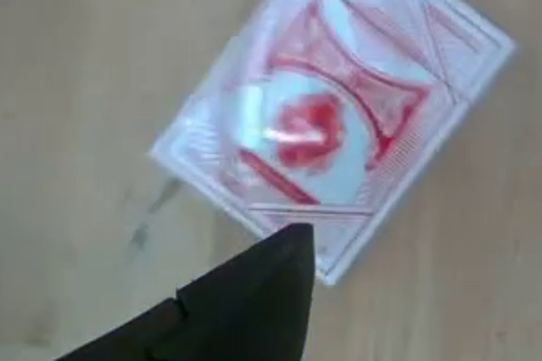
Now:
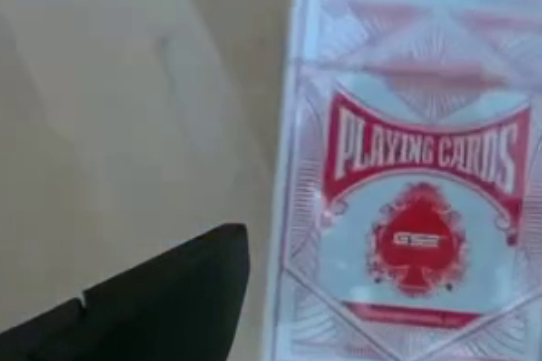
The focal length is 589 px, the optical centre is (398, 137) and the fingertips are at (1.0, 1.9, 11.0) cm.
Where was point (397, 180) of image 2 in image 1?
[319, 83]
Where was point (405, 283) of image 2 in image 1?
[282, 153]
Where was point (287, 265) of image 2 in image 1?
[211, 93]
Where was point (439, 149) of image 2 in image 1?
[357, 79]
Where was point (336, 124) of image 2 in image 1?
[299, 21]
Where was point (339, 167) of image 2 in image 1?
[285, 50]
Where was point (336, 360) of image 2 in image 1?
[207, 177]
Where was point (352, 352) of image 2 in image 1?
[221, 178]
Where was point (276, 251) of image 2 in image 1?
[209, 79]
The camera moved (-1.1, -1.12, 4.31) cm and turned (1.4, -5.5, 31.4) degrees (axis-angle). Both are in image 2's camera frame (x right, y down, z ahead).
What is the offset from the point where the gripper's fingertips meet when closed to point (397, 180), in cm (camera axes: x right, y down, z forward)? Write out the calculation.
In image 1: (319, 83)
Lens distortion: small
Corrected for the turn = (319, 83) rotated by (-1.4, 5.5, -31.4) degrees = (361, 131)
Shift in y = 131 - 180 = -49 px
Pixels from centre = 131 - 137 = -6 px
Depth = (focal length · move down - pixels from centre · move ahead) / shift = (589 · (-1.12) - (-6) · 4.31) / (-49) = (-659.68 - (-25.86)) / (-49) = -633.82 / (-49) = 12.9 cm
Right of the camera = (x - centre x) · depth / focal length = (397 - 398) · 12.9 / 589 = 0.0 cm
Down from the camera = (y - centre y) · depth / focal length = (180 - 137) · 12.9 / 589 = 0.9 cm
From the fingertips = (right, down, depth) - fingertips = (0.0, 0.9, 12.9) - (1.0, 1.9, 11.0) = (-1.0, -1.0, 1.9) cm
Is that point where the fingertips would close? no
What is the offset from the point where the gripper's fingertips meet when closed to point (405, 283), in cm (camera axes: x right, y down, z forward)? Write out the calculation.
In image 1: (282, 153)
Lens distortion: small
Corrected for the turn = (282, 153) rotated by (-1.4, 5.5, -31.4) degrees = (366, 209)
Shift in y = 209 - 283 = -74 px
Pixels from centre = 209 - 137 = 72 px
Depth = (focal length · move down - pixels from centre · move ahead) / shift = (589 · (-1.12) - 72 · 4.31) / (-74) = (-659.68 - 310.32) / (-74) = -970 / (-74) = 13.1 cm
Right of the camera = (x - centre x) · depth / focal length = (405 - 398) · 13.1 / 589 = 0.2 cm
Down from the camera = (y - centre y) · depth / focal length = (283 - 137) · 13.1 / 589 = 3.2 cm
From the fingertips = (right, down, depth) - fingertips = (0.2, 3.2, 13.1) - (1.0, 1.9, 11.0) = (-0.8, 1.3, 2.1) cm
Is that point where the fingertips would close? no
